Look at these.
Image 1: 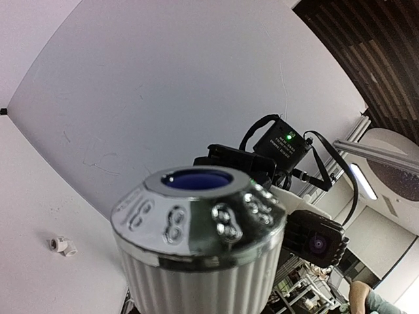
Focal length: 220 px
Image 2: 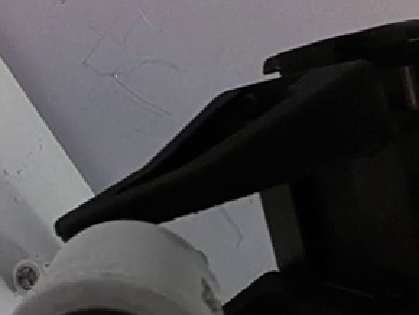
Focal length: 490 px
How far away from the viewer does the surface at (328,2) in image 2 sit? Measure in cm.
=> 62.5 centimeters
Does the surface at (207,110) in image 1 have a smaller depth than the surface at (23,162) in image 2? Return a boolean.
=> False
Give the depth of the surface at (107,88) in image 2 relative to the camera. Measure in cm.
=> 66.2 centimeters
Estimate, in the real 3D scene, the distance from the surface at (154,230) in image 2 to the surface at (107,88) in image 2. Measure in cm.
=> 59.2 centimeters
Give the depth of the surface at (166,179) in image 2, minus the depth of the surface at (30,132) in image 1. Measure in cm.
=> -53.7 centimeters
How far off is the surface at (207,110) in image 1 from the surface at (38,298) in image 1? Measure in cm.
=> 66.1 centimeters
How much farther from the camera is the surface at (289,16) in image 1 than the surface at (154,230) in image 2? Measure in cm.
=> 53.0 centimeters
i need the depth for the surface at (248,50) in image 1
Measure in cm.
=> 64.6 centimeters
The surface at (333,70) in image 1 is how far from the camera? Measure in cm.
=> 66.7 centimeters
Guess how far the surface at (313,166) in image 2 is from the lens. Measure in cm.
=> 10.9 centimeters
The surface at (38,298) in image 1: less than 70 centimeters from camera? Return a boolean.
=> True
